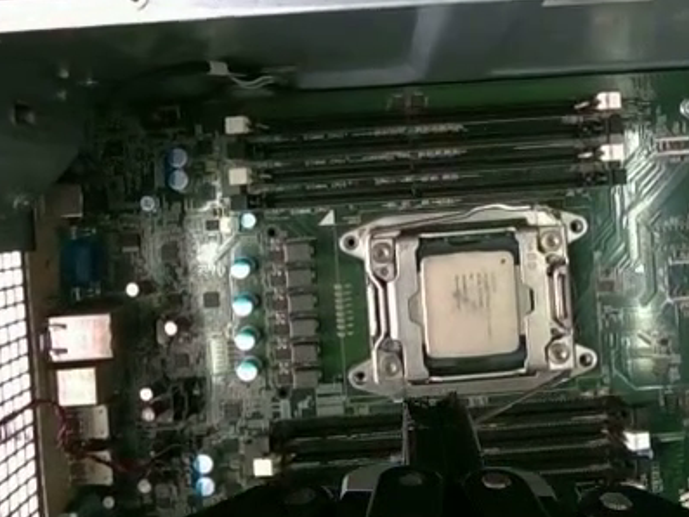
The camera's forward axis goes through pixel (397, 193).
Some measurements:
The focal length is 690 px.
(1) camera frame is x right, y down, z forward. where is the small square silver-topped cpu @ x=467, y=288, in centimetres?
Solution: (2.8, 3.8, 27.8)
